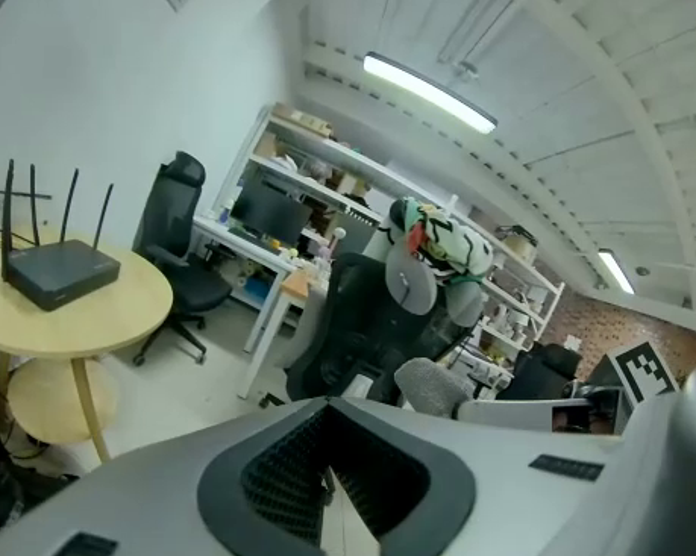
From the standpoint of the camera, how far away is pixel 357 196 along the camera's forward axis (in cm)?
227.6

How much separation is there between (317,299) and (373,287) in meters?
0.23

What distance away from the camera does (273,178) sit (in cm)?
252.4

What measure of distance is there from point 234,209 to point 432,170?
2.49 metres

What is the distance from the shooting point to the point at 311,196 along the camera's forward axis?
2636 mm

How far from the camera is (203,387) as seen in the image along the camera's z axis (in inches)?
42.47

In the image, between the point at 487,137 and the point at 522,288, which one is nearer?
the point at 487,137

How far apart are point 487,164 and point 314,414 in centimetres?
356.8

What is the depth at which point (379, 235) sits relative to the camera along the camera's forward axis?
80.5 cm

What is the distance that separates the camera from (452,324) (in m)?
0.74

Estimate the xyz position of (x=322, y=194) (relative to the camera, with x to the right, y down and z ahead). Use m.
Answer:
(-0.257, -0.857, 2.244)

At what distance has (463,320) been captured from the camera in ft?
1.91

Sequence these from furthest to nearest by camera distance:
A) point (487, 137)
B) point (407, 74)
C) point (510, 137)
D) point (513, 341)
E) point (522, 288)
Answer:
point (522, 288) > point (513, 341) > point (487, 137) > point (510, 137) > point (407, 74)

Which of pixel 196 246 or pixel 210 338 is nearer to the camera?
pixel 210 338

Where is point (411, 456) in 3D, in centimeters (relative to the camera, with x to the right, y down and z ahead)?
(1.9, 5.1, 5.5)

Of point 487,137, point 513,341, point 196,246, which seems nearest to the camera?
point 196,246

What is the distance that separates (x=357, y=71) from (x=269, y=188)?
179.4 centimetres

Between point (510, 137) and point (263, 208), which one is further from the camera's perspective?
point (510, 137)

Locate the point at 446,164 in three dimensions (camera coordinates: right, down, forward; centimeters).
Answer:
(128.0, -145.7, 266.5)

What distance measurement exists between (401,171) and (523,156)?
1589mm

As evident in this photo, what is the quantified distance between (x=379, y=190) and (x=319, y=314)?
7.467ft

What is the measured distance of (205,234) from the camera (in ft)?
4.83

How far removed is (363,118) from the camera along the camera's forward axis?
248.5 cm
